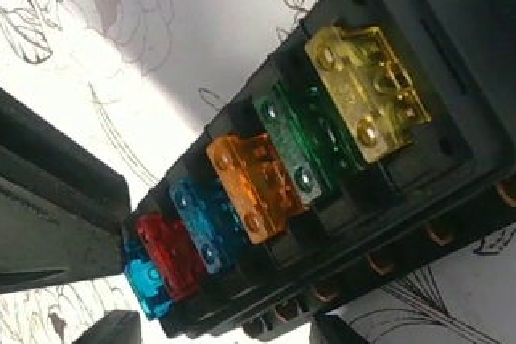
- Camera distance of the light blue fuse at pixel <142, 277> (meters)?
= 0.144
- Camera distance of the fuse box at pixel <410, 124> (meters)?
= 0.089
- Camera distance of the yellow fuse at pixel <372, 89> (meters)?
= 0.088
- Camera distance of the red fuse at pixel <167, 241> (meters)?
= 0.135
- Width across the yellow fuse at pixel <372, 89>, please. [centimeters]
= 1.1
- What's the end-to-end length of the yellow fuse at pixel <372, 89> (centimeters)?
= 1.9
